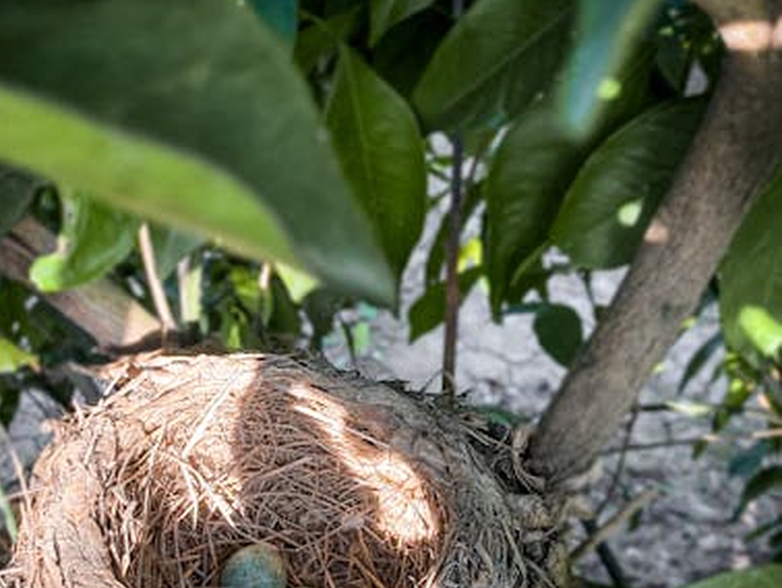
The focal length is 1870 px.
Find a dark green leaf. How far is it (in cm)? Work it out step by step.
Pixel: (379, 154)
Endpoints: (346, 46), (406, 261)
Apparent size = sqrt((406 - 346)^2 + (261 - 46)^2) = 223 px
Real size: about 7.7 cm
Depth = focal length * real size / apparent size = 1870 * 7.7 / 223 = 64.6 cm
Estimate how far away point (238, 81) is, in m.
0.355
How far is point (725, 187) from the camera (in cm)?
59.4
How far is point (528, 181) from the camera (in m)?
0.664
